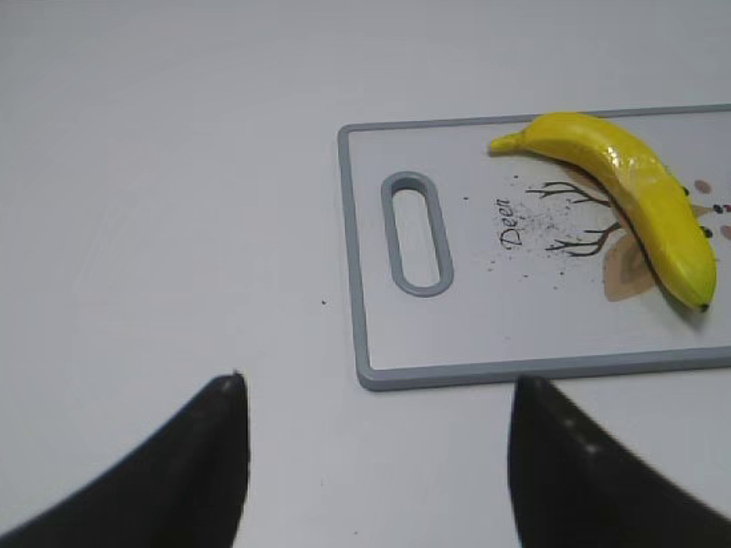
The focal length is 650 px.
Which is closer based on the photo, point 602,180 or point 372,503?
point 372,503

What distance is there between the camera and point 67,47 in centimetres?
57.1

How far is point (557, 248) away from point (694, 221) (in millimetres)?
82

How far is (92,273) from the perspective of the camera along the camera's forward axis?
1.373 feet

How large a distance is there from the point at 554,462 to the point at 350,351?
0.293m

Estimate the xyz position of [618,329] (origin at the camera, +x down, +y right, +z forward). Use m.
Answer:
(0.033, 0.150, 0.390)

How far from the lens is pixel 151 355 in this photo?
382 mm

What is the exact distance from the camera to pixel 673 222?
402 millimetres

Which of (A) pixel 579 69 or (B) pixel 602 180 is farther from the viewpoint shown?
(A) pixel 579 69

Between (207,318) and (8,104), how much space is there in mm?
278

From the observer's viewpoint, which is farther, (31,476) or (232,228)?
(232,228)

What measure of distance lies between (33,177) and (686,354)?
1.467ft

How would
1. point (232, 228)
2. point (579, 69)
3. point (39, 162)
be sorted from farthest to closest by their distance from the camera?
point (579, 69) > point (39, 162) > point (232, 228)

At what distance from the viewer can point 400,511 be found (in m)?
0.330

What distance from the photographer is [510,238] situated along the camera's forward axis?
0.431 m

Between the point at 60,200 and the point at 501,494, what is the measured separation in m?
0.347

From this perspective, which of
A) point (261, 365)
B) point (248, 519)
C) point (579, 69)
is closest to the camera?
point (248, 519)

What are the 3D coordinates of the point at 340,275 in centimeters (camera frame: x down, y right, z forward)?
(0.1, -1.6, 41.8)

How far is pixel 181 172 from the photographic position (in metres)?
0.476

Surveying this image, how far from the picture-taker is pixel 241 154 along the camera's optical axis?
19.19 inches

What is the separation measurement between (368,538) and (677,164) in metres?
0.343

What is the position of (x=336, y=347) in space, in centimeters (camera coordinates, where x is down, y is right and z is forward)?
(4.3, -1.7, 38.6)

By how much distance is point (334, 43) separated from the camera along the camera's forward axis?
0.577 m
